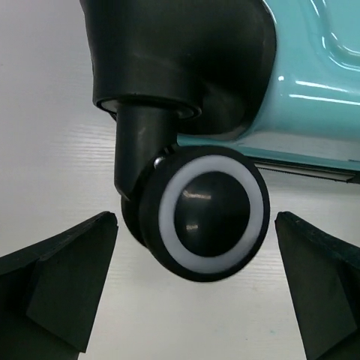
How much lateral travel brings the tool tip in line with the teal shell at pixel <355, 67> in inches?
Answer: right: 2.9 inches
